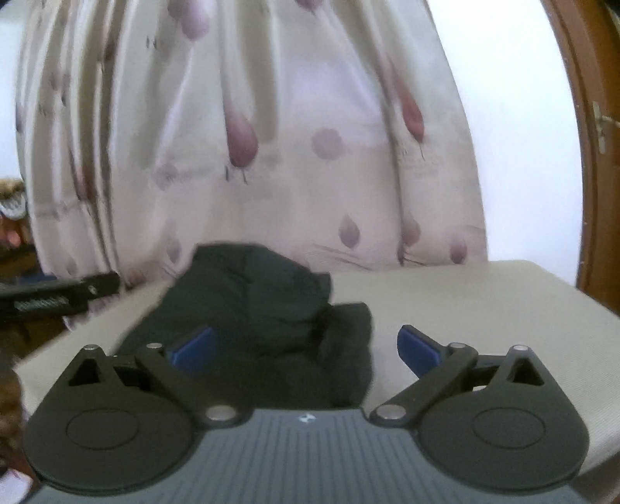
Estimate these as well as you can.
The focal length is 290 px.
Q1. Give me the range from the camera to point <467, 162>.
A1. 24.3 inches

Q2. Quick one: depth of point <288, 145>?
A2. 26.0 inches

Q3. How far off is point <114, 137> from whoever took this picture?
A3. 25.1 inches

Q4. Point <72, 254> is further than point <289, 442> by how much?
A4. 31.8 inches

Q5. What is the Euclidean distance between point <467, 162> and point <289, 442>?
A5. 29.8 inches

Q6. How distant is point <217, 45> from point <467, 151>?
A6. 28.7 inches

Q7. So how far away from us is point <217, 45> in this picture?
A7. 24.4 inches

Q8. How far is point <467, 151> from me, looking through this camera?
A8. 24.0 inches

